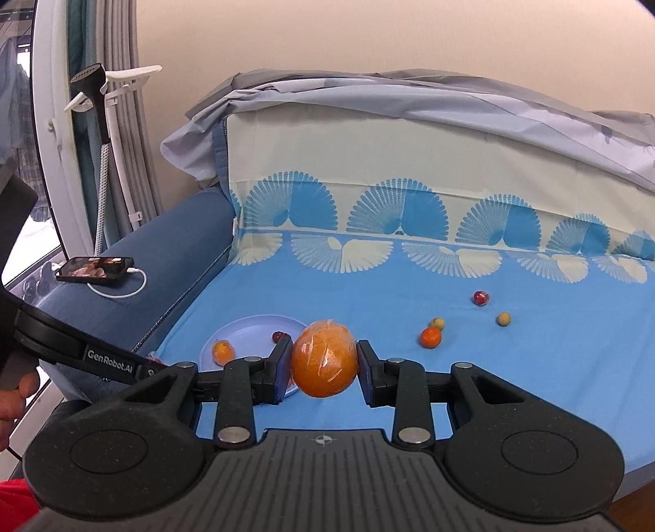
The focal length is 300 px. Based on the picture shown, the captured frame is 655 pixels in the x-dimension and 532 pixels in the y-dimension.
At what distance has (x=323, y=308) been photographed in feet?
2.045

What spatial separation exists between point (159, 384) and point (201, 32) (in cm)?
121.5

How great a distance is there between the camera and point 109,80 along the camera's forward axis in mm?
590

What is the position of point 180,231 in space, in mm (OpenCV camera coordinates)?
(-341, -100, 655)

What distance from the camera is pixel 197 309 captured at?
0.606m

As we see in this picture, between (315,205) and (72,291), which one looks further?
(315,205)

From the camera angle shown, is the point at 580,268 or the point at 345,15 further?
the point at 345,15

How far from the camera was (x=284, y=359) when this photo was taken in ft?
0.384

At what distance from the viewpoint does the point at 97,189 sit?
0.815 metres

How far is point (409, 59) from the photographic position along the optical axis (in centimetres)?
74.0

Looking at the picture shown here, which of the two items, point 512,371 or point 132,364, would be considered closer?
point 132,364

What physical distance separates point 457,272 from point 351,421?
0.471 meters

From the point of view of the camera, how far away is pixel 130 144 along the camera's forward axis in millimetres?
911

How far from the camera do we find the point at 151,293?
19.87 inches

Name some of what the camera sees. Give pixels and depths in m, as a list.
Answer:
- blue sheet [532, 368]: 0.419 m
- wrapped orange [324, 358]: 0.121 m

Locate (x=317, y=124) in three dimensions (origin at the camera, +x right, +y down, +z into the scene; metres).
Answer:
(-0.023, -0.403, 0.755)

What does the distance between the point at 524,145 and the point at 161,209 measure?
135.3 cm

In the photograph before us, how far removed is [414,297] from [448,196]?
12.83 inches
